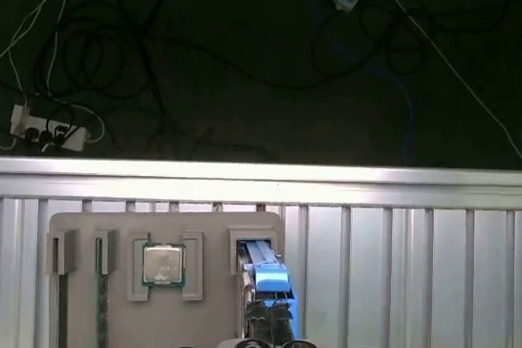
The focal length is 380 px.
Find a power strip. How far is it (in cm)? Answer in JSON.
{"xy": [23, 120], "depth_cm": 115.0}
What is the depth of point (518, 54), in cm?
121.8
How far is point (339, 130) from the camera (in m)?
1.198
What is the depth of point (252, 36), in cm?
118.4
